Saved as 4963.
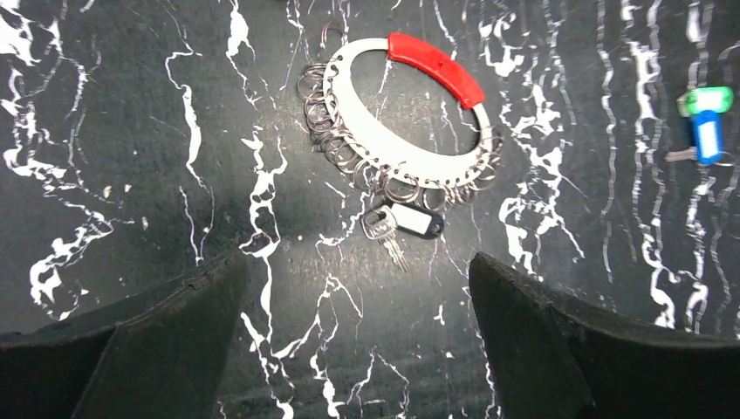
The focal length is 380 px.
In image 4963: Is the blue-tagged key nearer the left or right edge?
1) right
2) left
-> 1
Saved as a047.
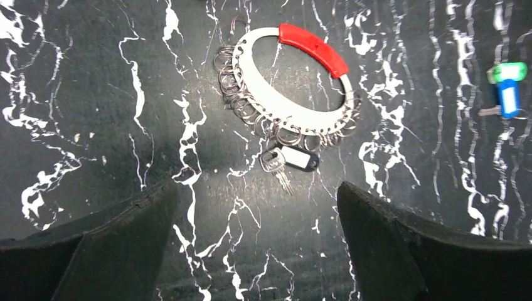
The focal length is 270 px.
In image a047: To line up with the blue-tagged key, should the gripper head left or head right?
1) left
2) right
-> 2
